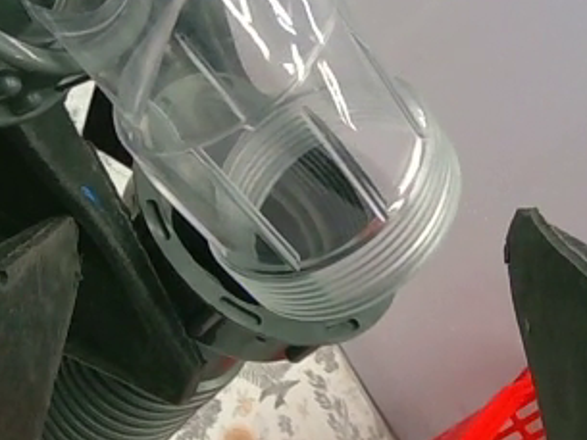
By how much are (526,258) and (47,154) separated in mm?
90

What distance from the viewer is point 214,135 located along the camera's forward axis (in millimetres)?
135

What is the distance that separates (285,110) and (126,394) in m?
0.098

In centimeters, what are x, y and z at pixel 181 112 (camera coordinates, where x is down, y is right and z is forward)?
(-1.9, -2.0, 13.3)

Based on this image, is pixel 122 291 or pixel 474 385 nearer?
pixel 122 291

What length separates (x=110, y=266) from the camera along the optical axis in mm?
152

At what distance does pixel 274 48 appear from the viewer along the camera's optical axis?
12.9 centimetres

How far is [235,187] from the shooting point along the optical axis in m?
0.139

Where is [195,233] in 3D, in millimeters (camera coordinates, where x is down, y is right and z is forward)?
(2, -20, 153)

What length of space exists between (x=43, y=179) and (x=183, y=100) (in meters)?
0.034

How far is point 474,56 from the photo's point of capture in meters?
0.720

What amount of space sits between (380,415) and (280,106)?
0.779 meters

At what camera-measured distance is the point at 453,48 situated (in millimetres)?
731

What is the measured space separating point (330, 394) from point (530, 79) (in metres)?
0.393

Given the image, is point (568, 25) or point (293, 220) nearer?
point (293, 220)

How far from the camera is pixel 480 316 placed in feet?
2.577

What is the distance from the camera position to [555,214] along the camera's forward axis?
711 mm

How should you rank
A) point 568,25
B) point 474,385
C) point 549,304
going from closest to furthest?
point 549,304 < point 568,25 < point 474,385

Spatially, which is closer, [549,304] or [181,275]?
[549,304]

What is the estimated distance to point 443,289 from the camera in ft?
2.636

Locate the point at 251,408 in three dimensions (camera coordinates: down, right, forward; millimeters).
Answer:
(183, -41, 766)

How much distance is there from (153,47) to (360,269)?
2.17 inches

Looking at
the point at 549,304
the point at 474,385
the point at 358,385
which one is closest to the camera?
the point at 549,304
